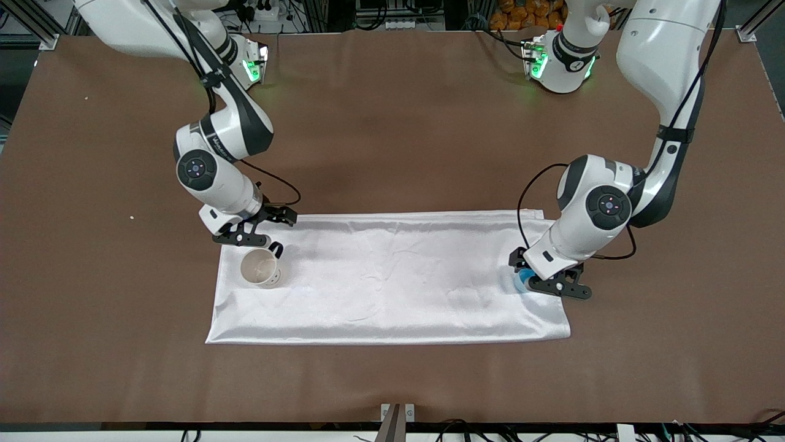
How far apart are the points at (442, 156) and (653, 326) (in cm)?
70.3
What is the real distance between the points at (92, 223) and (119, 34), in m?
0.736
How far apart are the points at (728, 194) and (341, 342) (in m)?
1.137
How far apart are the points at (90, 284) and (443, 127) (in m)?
1.071
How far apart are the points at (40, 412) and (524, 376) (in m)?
1.170
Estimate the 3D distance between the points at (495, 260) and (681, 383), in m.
0.517
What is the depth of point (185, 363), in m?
1.007
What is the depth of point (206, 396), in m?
0.978
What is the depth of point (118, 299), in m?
1.066
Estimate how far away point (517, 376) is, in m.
0.977
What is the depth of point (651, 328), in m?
1.013
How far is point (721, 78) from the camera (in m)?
1.273
